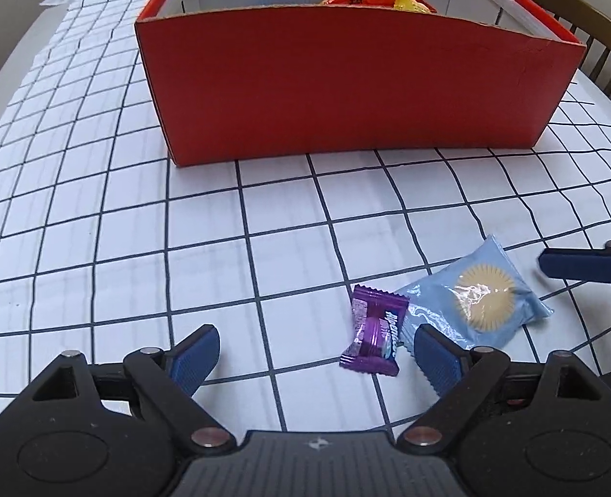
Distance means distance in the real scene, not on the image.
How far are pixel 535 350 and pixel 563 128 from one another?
0.773 feet

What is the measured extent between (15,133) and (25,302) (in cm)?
19.7

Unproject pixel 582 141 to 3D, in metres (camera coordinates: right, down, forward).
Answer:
(0.267, -0.103, 0.265)

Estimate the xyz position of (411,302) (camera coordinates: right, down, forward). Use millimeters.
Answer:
(54, 28, 179)

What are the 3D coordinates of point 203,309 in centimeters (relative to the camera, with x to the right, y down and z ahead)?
(-5.2, 3.1, 17.9)

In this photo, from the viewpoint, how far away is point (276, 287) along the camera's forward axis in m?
0.186

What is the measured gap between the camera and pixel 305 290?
0.186 metres

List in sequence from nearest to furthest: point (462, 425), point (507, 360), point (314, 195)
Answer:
point (462, 425)
point (507, 360)
point (314, 195)

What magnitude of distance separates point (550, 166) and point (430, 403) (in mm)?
218

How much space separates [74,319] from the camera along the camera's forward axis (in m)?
0.171

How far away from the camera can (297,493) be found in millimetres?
47

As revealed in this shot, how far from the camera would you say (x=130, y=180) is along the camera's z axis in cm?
22.1

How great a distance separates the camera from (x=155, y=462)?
51mm

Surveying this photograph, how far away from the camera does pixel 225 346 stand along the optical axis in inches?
6.66

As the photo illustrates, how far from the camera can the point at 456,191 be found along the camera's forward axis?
0.223 metres

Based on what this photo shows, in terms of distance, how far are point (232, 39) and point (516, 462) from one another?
186 mm

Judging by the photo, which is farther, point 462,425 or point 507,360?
point 507,360

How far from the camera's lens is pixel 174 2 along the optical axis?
0.609ft

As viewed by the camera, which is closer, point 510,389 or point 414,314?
point 510,389

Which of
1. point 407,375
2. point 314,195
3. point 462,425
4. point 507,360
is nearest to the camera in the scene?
point 462,425

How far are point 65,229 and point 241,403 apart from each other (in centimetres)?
15.9

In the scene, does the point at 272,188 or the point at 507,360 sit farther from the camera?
the point at 272,188

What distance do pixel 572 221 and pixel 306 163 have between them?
0.201m
